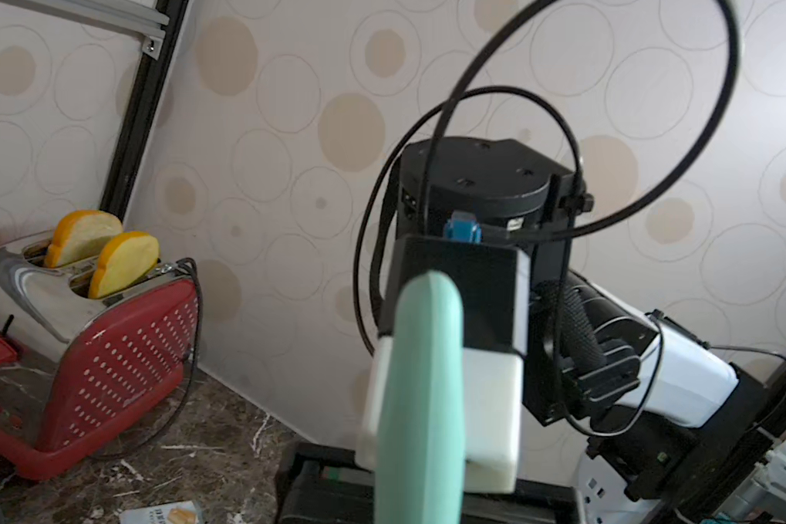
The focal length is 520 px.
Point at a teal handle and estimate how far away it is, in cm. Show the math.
Pixel: (420, 424)
Opposite edges: (374, 519), (458, 523)
Apparent span = √((458 − 374)² + (523 − 519)²) = 84 px
Actual span ≈ 1.2 cm
Distance = focal length × actual span ÷ apparent span = 520 × 1.2 ÷ 84 = 7.4 cm
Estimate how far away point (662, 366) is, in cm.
37.1
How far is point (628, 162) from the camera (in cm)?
68.9
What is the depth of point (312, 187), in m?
0.807
